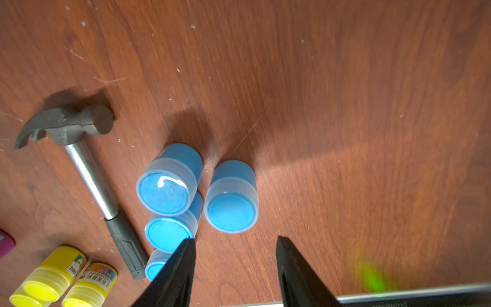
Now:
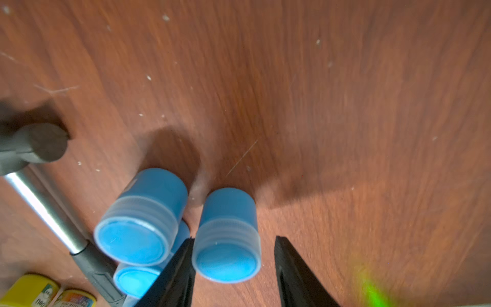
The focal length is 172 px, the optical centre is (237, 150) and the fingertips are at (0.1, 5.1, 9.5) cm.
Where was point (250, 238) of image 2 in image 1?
[250, 192]
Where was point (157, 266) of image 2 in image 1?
[180, 216]
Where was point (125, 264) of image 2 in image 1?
[155, 214]
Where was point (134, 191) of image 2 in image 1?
[164, 156]
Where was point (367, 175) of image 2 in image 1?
[350, 149]
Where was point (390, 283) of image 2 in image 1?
[382, 257]
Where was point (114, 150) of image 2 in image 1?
[147, 129]
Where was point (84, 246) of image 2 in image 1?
[116, 214]
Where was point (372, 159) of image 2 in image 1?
[353, 135]
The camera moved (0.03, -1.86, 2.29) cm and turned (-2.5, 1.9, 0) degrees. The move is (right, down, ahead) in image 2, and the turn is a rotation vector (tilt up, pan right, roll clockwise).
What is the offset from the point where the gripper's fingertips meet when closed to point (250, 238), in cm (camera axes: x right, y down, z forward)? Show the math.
Same point in image 1: (250, 192)
Lens distortion: small
With the camera's turn undone = (250, 192) rotated by (2.5, -1.9, 0) degrees = (244, 184)
Shift in y = 184 − 238 = -54 px
Pixels from centre = 184 − 150 = 34 px
Depth = (focal length × move down − pixels from centre × move ahead) / shift = (172 × (-1.86) − 34 × 2.29) / (-54) = (-319.92 − 77.86) / (-54) = -397.78 / (-54) = 7.4 cm
Right of the camera ≈ 0.6 cm
Down from the camera ≈ 3.5 cm
From the fingertips = (right, down, depth) − fingertips = (0.6, 3.5, 7.4) − (0.1, 5.1, 9.5) = (0.5, -1.6, -2.1) cm
Between the fingers? no
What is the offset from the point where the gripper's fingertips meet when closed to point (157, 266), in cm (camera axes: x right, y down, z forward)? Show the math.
Same point in image 1: (180, 216)
Lens distortion: small
With the camera's turn undone = (180, 216) rotated by (2.5, -1.9, 0) degrees = (175, 208)
Shift in y = 208 − 266 = -58 px
Pixels from centre = 208 − 150 = 58 px
Depth = (focal length × move down − pixels from centre × move ahead) / shift = (172 × (-1.86) − 58 × 2.29) / (-58) = (-319.92 − 132.82) / (-58) = -452.74 / (-58) = 7.8 cm
Right of the camera ≈ -3.6 cm
Down from the camera ≈ 4.9 cm
From the fingertips = (right, down, depth) − fingertips = (-3.6, 4.9, 7.8) − (0.1, 5.1, 9.5) = (-3.7, -0.2, -1.7) cm
Between the fingers? maybe
